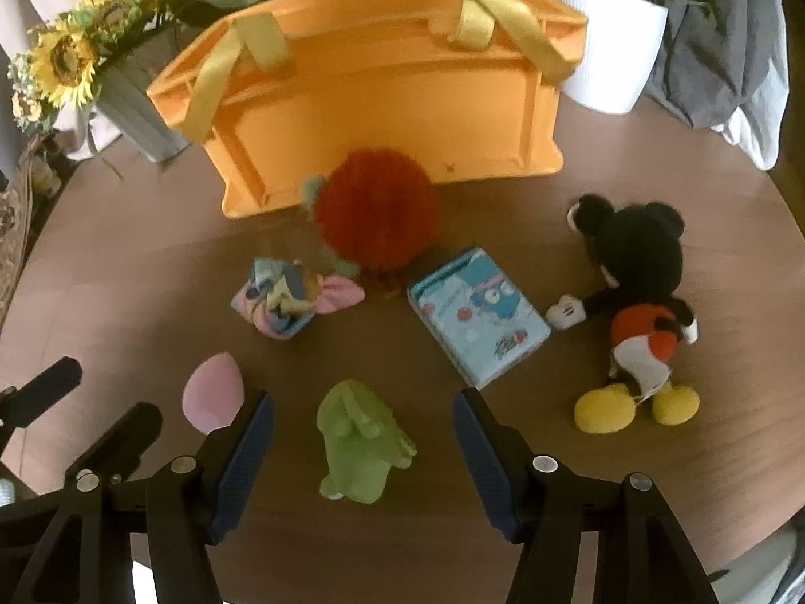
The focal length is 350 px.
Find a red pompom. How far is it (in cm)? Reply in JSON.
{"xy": [377, 207], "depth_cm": 19.0}
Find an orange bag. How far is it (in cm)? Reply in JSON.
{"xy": [386, 95], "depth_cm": 19.7}
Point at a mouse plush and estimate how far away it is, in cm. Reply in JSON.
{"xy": [638, 307], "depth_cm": 14.8}
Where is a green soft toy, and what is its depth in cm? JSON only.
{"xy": [360, 442], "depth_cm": 14.7}
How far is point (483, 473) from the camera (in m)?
0.082
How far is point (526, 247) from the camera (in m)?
0.225
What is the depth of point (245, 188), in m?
0.261
